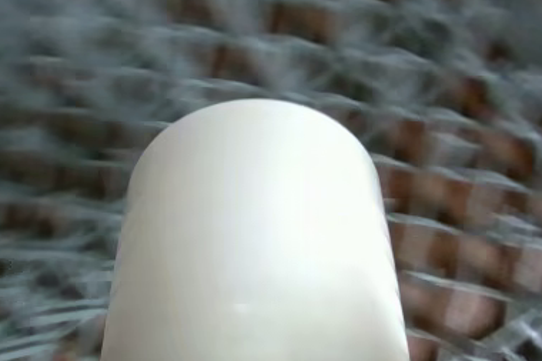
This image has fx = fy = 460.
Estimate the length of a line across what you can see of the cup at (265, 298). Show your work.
True size ≈ 6.1 cm
Endpoints: (111, 298), (398, 298)
Size in pixels = 398 − 111 = 287 px
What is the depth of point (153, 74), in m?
0.367
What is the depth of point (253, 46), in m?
0.354
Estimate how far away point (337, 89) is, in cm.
33.8
